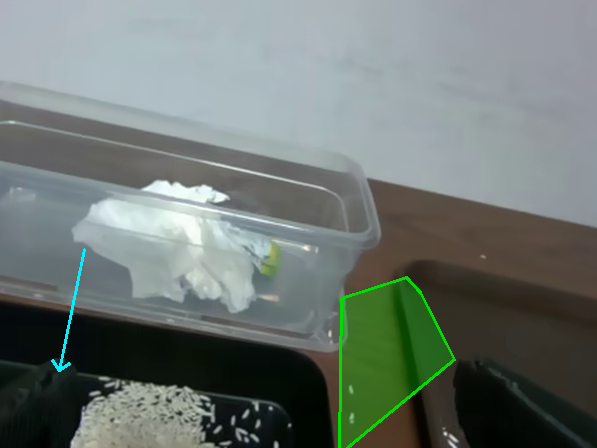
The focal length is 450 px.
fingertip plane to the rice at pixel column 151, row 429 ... 10.5 cm
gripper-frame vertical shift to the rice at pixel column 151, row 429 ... down by 14.5 cm
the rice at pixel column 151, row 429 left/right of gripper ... left
